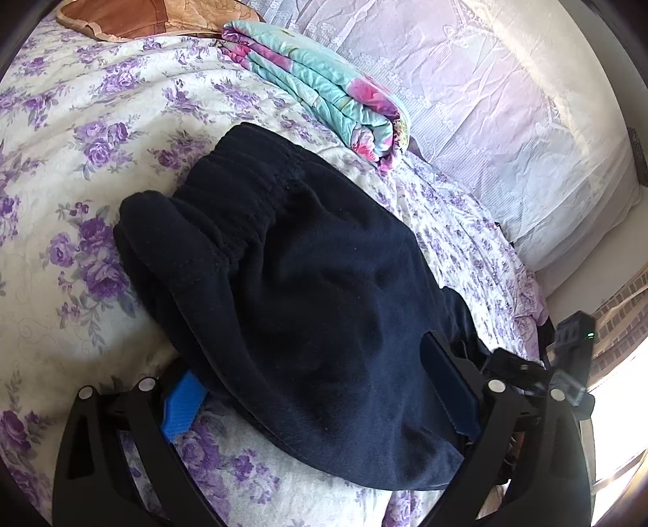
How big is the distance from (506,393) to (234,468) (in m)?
0.099

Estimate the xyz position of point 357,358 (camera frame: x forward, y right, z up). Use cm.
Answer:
(9.4, 1.4, -3.5)

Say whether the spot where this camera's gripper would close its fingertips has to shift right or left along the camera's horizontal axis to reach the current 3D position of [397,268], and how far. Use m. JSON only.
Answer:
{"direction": "right", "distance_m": 0.049}

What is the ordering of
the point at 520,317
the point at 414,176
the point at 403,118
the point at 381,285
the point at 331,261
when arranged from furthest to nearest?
the point at 520,317 > the point at 414,176 > the point at 403,118 > the point at 381,285 > the point at 331,261

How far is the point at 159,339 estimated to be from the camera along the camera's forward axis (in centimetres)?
8.2

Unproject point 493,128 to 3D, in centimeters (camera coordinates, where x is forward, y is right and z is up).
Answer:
(58.5, 57.0, 46.2)

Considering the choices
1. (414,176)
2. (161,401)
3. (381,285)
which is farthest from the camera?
(414,176)

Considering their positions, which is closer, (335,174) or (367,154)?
(335,174)

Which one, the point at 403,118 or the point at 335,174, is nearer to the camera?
the point at 335,174

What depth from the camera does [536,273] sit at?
0.810 m

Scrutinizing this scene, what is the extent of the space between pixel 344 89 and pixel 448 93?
0.492m

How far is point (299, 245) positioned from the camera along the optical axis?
0.354 ft

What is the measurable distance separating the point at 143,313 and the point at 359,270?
4.15 inches

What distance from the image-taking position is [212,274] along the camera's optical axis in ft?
0.235

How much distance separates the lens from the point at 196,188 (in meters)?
0.092

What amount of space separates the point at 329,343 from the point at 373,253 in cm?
6.6

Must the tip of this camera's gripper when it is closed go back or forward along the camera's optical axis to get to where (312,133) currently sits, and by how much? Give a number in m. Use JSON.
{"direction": "forward", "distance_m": 0.190}

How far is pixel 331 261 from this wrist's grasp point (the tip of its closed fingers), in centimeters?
4.0

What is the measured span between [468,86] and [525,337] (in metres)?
0.932

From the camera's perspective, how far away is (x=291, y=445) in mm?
64

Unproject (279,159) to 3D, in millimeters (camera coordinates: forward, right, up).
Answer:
(122, -22, 57)

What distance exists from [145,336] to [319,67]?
452 mm

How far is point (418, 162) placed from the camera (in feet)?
2.316

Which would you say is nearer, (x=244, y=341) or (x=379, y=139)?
(x=244, y=341)

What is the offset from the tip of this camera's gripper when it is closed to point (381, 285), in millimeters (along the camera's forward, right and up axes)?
(12, 35, 25)

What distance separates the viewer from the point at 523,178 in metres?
0.617

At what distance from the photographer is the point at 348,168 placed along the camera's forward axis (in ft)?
1.030
